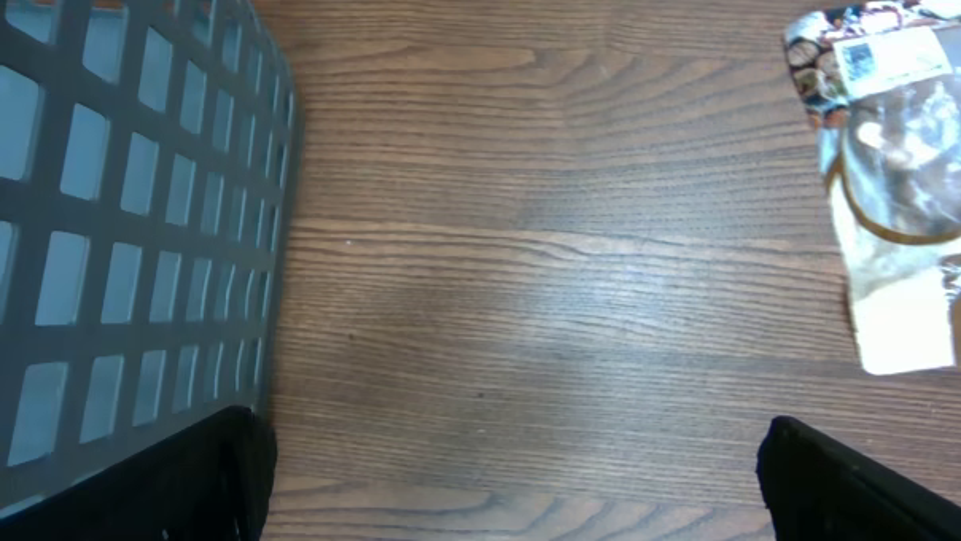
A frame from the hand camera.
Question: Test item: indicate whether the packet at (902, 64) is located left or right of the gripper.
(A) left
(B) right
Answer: (B)

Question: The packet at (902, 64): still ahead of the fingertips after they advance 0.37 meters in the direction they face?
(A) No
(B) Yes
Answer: (A)

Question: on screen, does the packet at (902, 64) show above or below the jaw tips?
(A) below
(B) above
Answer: (B)

